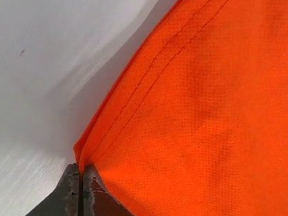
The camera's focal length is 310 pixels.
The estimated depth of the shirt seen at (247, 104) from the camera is 17cm.
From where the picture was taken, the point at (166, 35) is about 15cm away.
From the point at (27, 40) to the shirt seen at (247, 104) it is 11cm.
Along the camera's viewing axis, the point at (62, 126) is 15cm out.
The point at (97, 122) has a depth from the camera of 15cm.
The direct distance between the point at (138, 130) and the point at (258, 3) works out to 8cm.
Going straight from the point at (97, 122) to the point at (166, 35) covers 5cm.
